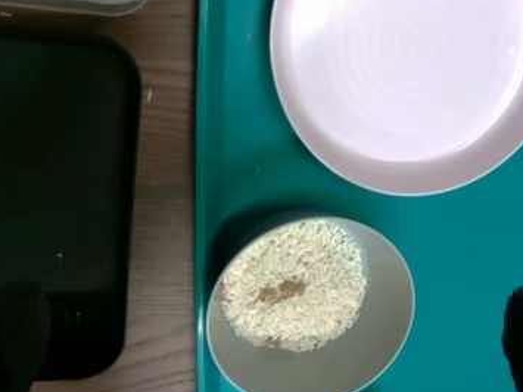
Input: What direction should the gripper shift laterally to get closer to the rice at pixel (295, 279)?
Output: Right
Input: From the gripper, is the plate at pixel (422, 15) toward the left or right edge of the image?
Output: Right
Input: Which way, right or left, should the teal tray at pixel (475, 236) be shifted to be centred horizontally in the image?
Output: Left
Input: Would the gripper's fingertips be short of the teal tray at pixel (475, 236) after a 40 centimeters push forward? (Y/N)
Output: N
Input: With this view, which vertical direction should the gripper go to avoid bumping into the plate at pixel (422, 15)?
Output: Down
